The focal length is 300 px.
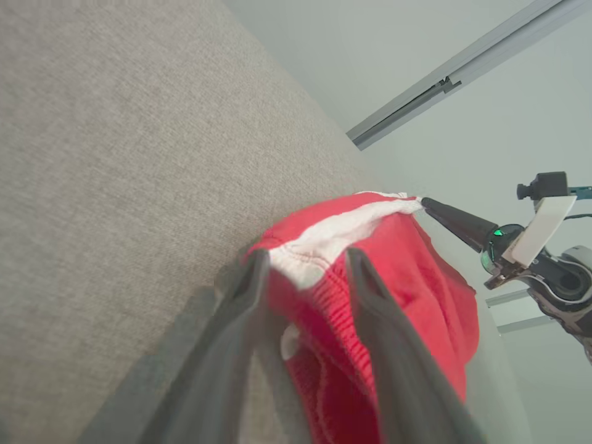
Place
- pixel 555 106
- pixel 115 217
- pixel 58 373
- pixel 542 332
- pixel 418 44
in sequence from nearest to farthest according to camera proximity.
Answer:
pixel 58 373 < pixel 115 217 < pixel 418 44 < pixel 555 106 < pixel 542 332

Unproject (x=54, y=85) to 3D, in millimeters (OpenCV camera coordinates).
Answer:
(-83, -47, 106)

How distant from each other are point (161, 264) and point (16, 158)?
0.052 metres

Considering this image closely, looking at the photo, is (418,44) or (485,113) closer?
(418,44)

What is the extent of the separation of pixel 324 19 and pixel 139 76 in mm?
465

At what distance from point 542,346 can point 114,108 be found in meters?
1.342

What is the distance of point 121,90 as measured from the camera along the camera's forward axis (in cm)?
12.4

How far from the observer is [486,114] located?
0.620 meters

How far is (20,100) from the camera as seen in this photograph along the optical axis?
97 millimetres

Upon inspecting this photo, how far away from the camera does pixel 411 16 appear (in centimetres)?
48.3

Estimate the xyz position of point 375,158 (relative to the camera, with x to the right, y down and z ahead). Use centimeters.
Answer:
(19.1, -15.1, 72.5)

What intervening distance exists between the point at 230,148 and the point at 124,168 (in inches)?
2.26

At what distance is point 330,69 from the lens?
22.12 inches

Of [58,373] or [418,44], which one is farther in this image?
[418,44]

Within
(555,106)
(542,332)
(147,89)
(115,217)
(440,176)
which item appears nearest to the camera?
(115,217)

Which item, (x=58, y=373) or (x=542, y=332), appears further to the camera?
(x=542, y=332)

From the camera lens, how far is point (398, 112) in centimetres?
63.7

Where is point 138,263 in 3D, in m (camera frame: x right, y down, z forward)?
(-0.052, 0.014, 0.104)

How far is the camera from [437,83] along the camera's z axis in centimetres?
58.2

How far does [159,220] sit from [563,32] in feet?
2.362

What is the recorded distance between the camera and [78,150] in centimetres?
10.3

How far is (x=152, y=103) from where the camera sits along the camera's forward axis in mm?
133
